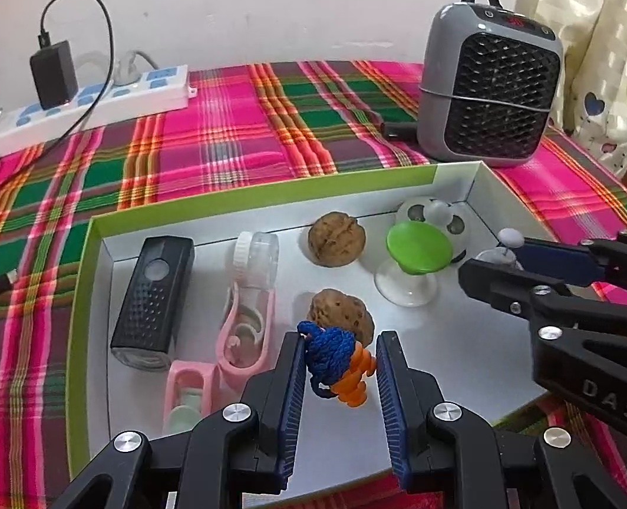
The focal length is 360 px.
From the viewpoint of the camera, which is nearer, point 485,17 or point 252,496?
point 252,496

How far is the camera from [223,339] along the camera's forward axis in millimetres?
143

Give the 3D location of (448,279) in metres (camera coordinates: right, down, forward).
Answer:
(0.075, 0.014, 0.193)

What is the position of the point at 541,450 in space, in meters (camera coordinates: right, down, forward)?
(0.047, 0.042, 0.057)

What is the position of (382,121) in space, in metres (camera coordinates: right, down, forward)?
(0.064, -0.127, 0.325)

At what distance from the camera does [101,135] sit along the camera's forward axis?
11.64 inches

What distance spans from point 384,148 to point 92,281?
0.747ft

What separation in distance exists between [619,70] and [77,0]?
919 millimetres

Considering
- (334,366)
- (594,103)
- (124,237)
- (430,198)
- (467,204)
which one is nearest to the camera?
(334,366)

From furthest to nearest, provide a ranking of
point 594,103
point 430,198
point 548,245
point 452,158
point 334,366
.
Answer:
point 594,103
point 452,158
point 430,198
point 548,245
point 334,366

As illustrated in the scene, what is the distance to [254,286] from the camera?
0.17 m

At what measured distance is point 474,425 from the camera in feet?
0.23

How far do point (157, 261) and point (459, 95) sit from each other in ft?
0.73

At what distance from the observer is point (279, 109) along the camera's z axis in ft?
1.09

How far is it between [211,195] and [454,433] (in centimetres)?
15.5

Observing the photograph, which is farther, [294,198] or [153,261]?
[294,198]

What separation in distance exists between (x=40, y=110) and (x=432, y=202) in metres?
0.40

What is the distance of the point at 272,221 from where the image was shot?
0.20 meters

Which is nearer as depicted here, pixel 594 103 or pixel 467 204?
pixel 467 204

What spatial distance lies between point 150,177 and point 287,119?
138 mm

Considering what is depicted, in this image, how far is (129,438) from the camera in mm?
67

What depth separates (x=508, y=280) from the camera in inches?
5.29

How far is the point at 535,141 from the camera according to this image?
25.1 centimetres
